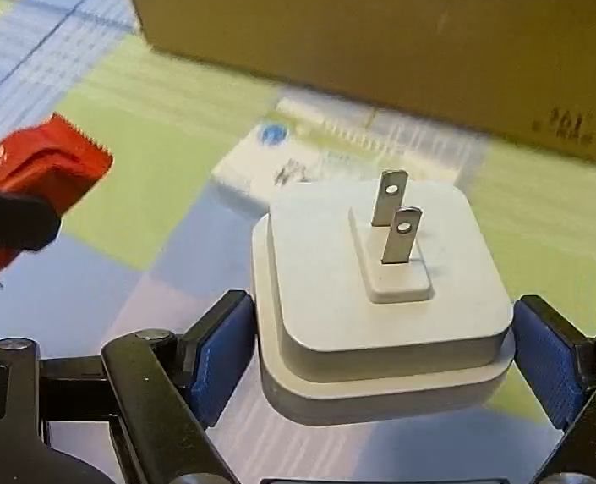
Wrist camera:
**Is it the case that the spot at [79, 382] is closer to the camera than the spot at [265, 301]? True or false?**
true

**What's the camera depth reading for the spot at [53, 292]?**
roughly 14 inches

**From the camera's point of view, is the spot at [441, 299] more than 8 inches away? True or false?**
false

**Checking: how far is the spot at [209, 191] from my camera right now?**
roughly 15 inches

**Checking: how far is the spot at [535, 266] from my camera right now?**
roughly 13 inches

